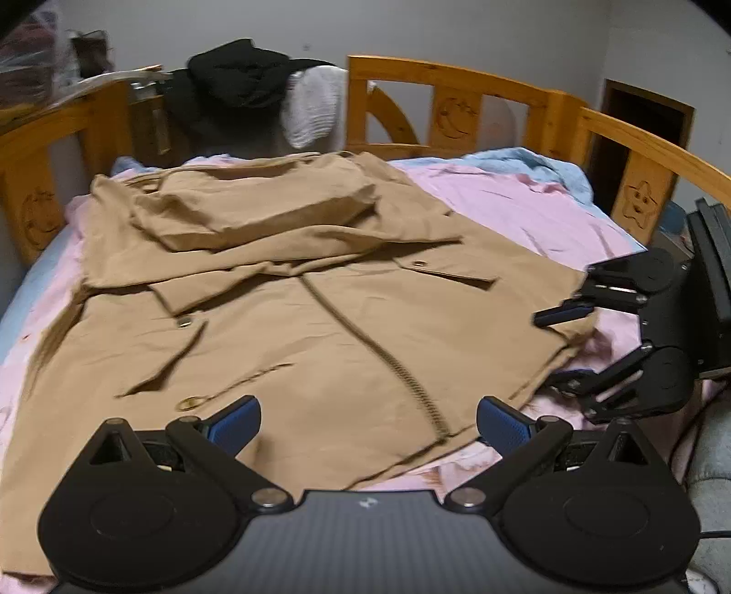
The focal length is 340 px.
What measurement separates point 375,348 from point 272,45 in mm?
2236

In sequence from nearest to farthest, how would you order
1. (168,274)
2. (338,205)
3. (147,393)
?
(147,393)
(168,274)
(338,205)

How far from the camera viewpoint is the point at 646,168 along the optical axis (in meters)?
0.484

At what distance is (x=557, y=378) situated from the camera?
230 millimetres

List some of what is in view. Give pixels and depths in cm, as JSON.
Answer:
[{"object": "wooden bed", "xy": [457, 87], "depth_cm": 60.0}, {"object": "tan jacket", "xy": [293, 329], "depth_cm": 26.2}]

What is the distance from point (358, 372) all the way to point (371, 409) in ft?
0.090

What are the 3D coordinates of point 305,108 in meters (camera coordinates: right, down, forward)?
(-0.204, -0.633, 0.873)

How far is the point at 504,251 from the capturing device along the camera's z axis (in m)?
0.400

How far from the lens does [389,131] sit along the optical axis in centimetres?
102.0

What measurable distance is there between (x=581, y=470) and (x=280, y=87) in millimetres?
1020

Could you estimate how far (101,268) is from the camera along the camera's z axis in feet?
0.926

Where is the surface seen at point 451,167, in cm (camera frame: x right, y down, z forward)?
(15.9, -30.6, 63.4)

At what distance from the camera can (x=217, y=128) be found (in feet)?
2.487

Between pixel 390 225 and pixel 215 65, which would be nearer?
pixel 390 225

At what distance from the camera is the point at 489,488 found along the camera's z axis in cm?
6.3

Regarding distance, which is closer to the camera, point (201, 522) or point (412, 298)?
point (201, 522)

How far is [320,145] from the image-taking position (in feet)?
3.238

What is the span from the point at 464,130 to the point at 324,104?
18.80 inches
